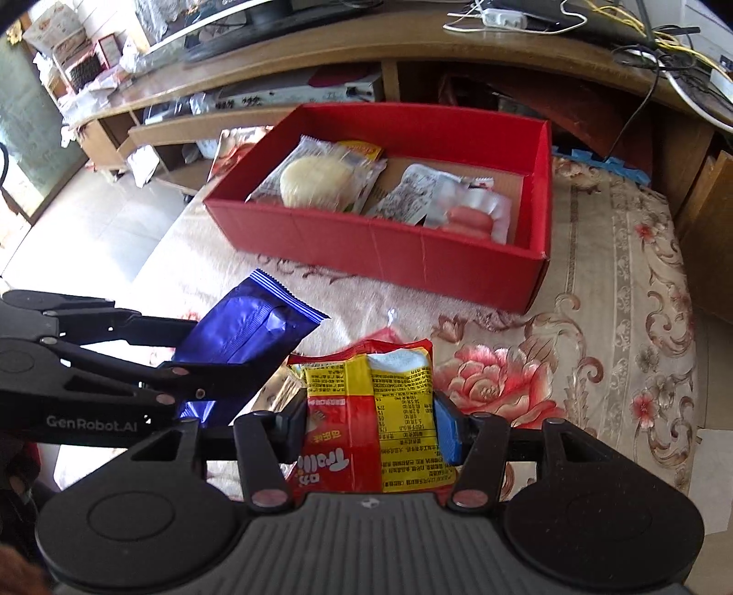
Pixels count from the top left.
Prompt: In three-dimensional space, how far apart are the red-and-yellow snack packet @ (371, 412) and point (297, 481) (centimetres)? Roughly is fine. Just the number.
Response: 4

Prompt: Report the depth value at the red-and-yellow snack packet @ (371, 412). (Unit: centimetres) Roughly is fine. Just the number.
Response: 12

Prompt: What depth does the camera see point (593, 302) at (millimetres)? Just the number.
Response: 229

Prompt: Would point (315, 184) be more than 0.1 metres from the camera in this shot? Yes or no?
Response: Yes.

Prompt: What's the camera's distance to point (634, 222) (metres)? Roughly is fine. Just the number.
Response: 0.25

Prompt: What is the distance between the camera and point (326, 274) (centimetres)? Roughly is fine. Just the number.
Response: 29

